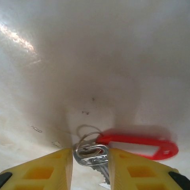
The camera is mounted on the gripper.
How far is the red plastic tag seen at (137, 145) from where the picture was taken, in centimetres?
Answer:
Approximately 9.6 centimetres.
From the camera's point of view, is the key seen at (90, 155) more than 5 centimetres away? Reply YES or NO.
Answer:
YES
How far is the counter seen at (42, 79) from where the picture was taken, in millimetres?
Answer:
Maybe 66 millimetres.
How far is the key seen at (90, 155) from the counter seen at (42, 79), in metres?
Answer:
About 0.059 metres apart.
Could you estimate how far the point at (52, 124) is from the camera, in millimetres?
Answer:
It's about 82 millimetres away.
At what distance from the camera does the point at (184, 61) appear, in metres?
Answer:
I'd estimate 0.064 metres.
